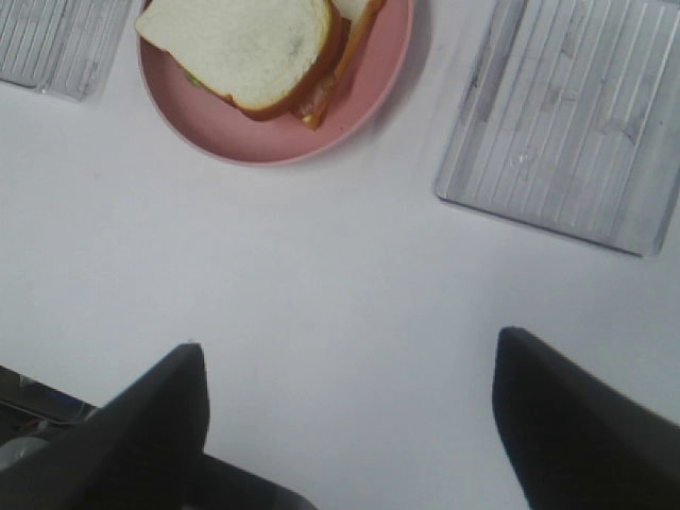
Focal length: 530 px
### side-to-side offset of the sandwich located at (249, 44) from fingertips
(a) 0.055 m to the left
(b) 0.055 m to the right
a

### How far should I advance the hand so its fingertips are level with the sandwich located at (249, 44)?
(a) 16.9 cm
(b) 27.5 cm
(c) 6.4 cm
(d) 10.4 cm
b

